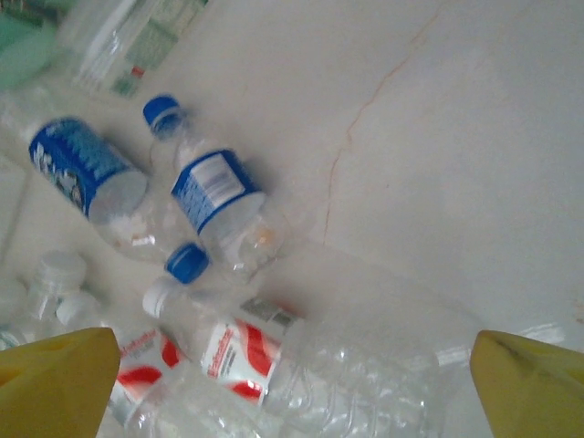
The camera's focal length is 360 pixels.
Ignoring sideways offset, the blue-capped bottle seen at x=242, y=232 is ahead of the fingertips along the gripper's axis by 143 millimetres.
From the end effector fingertips to the label seen at x=74, y=159 it is 266 millimetres.
From the hand's current position, the blue-capped bottle seen at x=242, y=232 is to the left.
